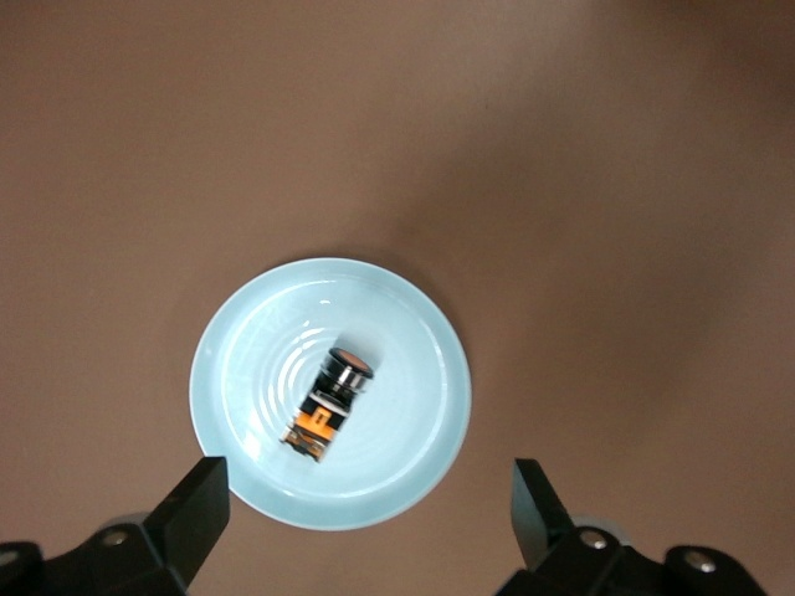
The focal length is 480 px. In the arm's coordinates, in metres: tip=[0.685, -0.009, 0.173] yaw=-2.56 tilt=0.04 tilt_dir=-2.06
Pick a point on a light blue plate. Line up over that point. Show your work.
Light blue plate: at (263, 347)
Going straight down, the gripper lands at: (379, 376)
Gap right in the image ≈ -0.078 m
Gap up in the image ≈ 0.022 m
Image right, in the arm's axes = (cos(yaw), sin(yaw)) = (cos(-2.56), sin(-2.56)) = (-0.836, -0.549)
Image up, in the arm's axes = (-sin(yaw), cos(yaw)) = (0.549, -0.836)
Move = gap right · image right + gap up · image up = -0.078 · (-0.836, -0.549) + 0.022 · (0.549, -0.836) = (0.077, 0.024) m
New position = tip + move = (0.685, -0.009) + (0.077, 0.024) = (0.762, 0.015) m
Distance to move = √(0.077² + 0.024²) = 0.081 m
Lined up to begin with (within 0.02 m)? 0.081 ≥ 0.02, so no
